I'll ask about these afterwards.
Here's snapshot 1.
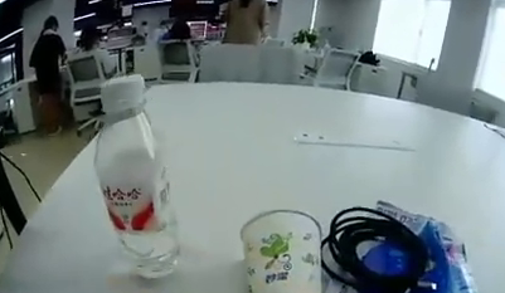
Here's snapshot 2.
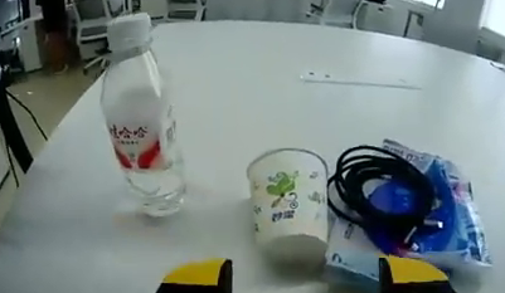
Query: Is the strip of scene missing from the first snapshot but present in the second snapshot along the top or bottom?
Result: bottom
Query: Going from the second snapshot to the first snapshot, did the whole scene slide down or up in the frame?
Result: down
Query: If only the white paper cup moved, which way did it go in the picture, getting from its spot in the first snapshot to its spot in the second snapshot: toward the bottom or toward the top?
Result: toward the top
